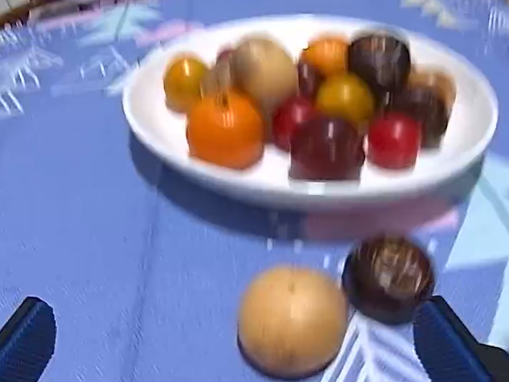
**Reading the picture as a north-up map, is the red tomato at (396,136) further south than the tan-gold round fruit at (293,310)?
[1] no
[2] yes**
1

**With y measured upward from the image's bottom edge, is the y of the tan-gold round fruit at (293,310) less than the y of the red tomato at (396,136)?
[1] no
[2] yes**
2

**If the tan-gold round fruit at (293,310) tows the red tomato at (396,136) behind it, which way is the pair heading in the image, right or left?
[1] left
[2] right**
1

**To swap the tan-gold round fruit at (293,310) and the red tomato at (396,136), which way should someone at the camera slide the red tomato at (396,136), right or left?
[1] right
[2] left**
2

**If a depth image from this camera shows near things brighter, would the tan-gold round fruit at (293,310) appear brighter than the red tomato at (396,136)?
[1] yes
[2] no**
1

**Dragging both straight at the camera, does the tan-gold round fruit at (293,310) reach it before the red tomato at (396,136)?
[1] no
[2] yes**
2

